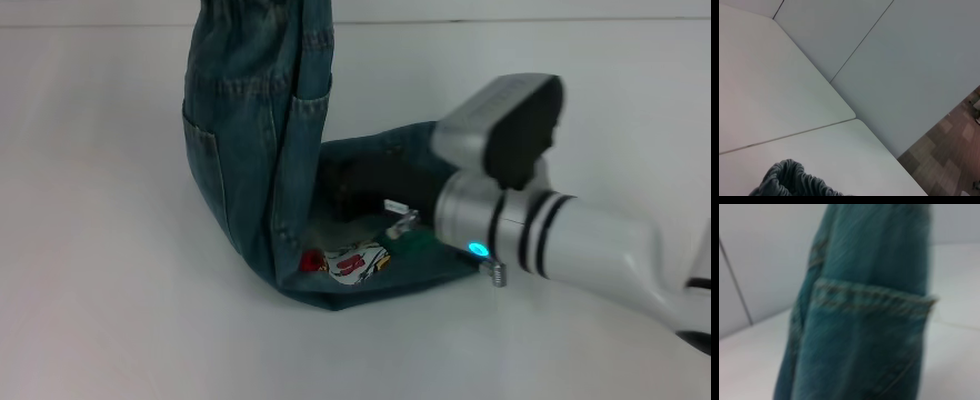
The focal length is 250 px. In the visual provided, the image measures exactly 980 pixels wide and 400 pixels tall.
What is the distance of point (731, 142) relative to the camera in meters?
0.487

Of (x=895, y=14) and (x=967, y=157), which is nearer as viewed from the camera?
(x=895, y=14)

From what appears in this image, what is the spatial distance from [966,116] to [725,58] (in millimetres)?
5705

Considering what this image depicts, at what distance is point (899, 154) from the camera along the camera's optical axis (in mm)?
870

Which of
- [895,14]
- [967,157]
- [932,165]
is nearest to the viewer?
[895,14]

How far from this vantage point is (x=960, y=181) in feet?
9.478

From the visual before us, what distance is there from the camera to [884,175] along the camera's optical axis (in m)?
0.725

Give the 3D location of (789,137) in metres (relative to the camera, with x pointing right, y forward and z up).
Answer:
(-0.137, 0.598, -0.093)

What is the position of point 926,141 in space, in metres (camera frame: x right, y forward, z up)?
(1.005, 3.174, -0.531)

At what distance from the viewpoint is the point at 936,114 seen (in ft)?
2.607

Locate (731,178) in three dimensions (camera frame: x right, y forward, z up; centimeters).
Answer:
(-19.8, 43.2, -13.6)

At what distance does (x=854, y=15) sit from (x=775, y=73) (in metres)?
0.359

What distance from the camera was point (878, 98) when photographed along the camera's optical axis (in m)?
0.886

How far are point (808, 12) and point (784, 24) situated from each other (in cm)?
13.3

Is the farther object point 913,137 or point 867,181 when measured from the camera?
point 913,137

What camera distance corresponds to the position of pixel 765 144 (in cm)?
53.4

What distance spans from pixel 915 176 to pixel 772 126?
2064 millimetres

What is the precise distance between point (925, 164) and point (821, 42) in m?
2.124

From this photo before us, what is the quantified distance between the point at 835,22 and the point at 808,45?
0.157 meters

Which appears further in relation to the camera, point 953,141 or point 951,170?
point 953,141

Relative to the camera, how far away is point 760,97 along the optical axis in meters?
0.645

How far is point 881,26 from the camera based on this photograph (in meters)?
0.856

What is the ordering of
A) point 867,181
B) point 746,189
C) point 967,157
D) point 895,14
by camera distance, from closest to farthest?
point 746,189 < point 867,181 < point 895,14 < point 967,157
